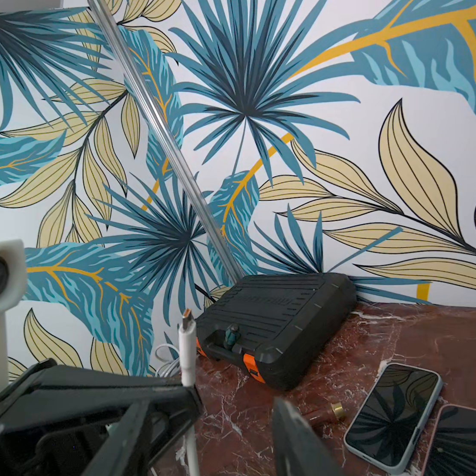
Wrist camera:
farther target (the pink case @ (468,464), the light case @ (393,414)) = The light case.
approx. length of the light case @ (393,414) = 15 centimetres.
